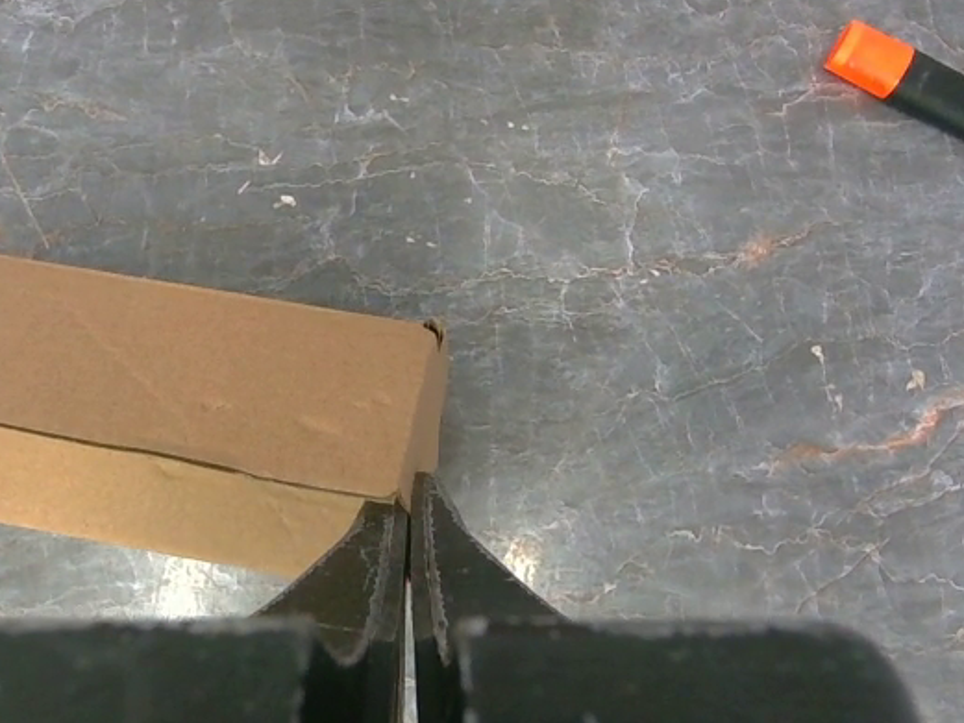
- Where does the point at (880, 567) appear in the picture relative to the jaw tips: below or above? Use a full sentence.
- In the picture, the point at (880, 567) is below the jaw tips.
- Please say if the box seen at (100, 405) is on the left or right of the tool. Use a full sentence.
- To line up with the box seen at (100, 405), the gripper must shift left.
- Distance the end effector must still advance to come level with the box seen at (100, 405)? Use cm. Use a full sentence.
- For the fingertips to be even with the box seen at (100, 405), the arm must advance 1.0 centimeters.
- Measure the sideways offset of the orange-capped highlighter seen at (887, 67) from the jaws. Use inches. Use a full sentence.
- Lining my fingers up with the orange-capped highlighter seen at (887, 67) takes a sideways move of 8.9 inches to the right.
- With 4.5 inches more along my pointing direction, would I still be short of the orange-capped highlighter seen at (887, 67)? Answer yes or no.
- yes
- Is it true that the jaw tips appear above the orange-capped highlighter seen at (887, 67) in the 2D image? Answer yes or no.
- No.
